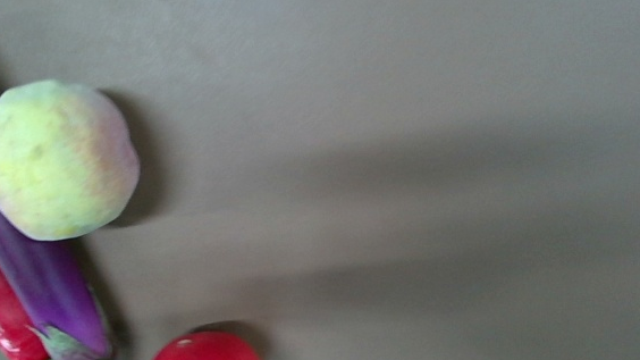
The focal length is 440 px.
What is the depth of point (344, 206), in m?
0.26
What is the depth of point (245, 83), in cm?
24.5
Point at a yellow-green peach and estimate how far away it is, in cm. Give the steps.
Location: (53, 159)
Edge pixels: (19, 87), (91, 231)
Apparent size = √((91 - 19)² + (231 - 87)²) = 161 px
Physical size ≈ 7.4 cm
Depth = focal length · physical size / apparent size = 440 · 7.4 / 161 = 20.2 cm
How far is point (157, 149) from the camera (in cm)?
25.9
